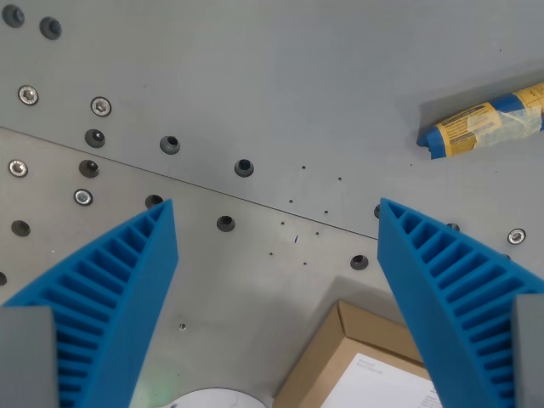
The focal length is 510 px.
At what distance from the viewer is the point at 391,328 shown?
532 millimetres

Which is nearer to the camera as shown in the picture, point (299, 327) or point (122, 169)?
point (122, 169)

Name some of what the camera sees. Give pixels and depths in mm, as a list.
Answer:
- grey metal tabletop (280,76): 442 mm

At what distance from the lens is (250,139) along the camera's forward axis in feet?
1.525

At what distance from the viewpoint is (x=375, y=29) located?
42.6cm

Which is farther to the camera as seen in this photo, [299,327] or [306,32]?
[299,327]

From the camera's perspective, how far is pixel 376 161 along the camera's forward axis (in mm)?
474

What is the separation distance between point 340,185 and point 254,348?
20.8 cm

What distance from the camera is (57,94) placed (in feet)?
1.467

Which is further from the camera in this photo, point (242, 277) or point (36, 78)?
point (242, 277)

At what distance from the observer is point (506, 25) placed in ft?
1.398

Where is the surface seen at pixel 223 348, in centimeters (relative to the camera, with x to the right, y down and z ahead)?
(-5.3, 14.5, 56.3)

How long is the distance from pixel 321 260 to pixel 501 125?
204mm

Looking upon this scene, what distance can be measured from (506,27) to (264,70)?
0.201 m

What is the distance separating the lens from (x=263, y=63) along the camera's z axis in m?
0.437

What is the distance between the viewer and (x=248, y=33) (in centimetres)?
42.7

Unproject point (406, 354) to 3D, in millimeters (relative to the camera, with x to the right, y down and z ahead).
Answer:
(130, 135, 504)

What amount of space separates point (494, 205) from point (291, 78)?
0.750 feet
